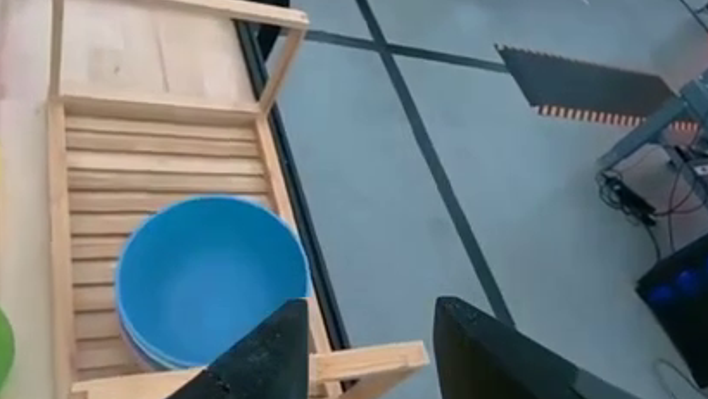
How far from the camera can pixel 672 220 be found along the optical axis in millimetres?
2659

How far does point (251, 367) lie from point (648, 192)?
120.05 inches

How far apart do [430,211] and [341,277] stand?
51.7cm

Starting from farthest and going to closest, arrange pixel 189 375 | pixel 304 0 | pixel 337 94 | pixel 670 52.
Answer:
pixel 670 52
pixel 304 0
pixel 337 94
pixel 189 375

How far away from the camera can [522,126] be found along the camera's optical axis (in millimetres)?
2707

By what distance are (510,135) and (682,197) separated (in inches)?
33.47

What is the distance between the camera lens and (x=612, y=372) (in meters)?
2.003

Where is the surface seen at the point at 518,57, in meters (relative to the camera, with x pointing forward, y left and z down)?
(3.099, -0.876, -0.756)

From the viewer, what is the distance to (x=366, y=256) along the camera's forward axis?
182.1 cm

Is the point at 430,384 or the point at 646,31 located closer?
the point at 430,384

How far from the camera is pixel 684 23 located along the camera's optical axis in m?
4.666

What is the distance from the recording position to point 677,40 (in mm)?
4347

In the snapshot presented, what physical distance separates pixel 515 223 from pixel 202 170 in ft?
5.947

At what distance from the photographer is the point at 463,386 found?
0.291 feet

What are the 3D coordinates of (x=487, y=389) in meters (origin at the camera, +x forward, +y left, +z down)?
(0.079, -0.019, 0.027)

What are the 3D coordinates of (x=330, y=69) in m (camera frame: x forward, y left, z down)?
(2.332, 0.102, -0.532)

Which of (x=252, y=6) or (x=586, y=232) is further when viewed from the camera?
(x=586, y=232)

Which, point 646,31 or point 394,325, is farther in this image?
point 646,31

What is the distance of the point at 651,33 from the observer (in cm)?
421.4

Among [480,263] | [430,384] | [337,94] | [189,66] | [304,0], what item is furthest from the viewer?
[304,0]

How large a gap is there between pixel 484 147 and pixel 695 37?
3.134 meters

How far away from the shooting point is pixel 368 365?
395 mm

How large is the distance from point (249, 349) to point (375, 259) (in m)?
1.765
